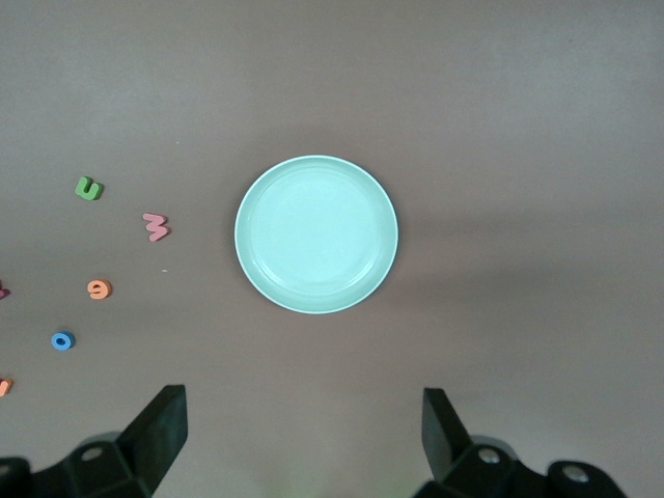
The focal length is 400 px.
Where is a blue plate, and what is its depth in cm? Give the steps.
Pixel: (316, 232)
Endpoints: (234, 234), (397, 234)
Span in the image = 397 − 234 = 163 px
Real span ≈ 19.9 cm
Depth = focal length × real span ÷ span in the image = 400 × 19.9 ÷ 163 = 48.8 cm
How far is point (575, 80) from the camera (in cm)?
48.0
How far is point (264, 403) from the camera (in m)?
0.578
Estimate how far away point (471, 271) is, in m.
0.537
